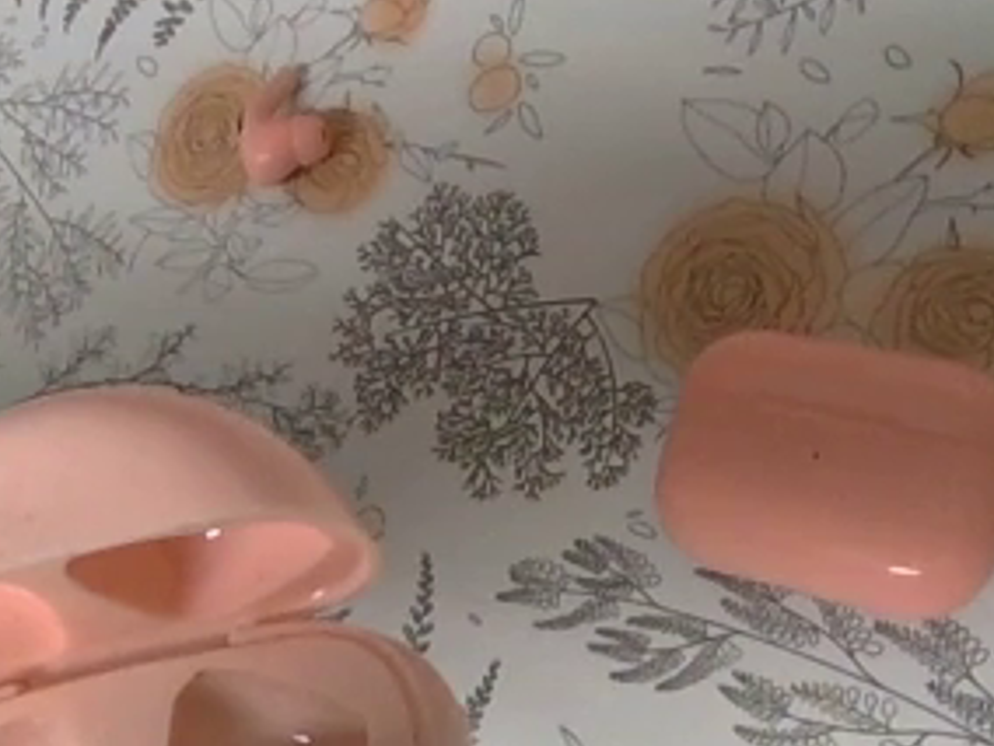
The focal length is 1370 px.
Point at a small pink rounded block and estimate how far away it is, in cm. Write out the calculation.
Position in the image: (848, 474)
Endpoints: (811, 592), (875, 352)
Size in pixels = sqrt((875 - 811)**2 + (592 - 352)**2) = 248 px
Real size ~ 4.2 cm
Distance = focal length * real size / size in pixels = 1370 * 4.2 / 248 = 23.2 cm
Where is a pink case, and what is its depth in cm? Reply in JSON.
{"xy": [92, 579], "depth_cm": 10.4}
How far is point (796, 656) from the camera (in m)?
0.25
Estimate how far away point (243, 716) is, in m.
0.11
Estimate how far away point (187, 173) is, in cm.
35.6
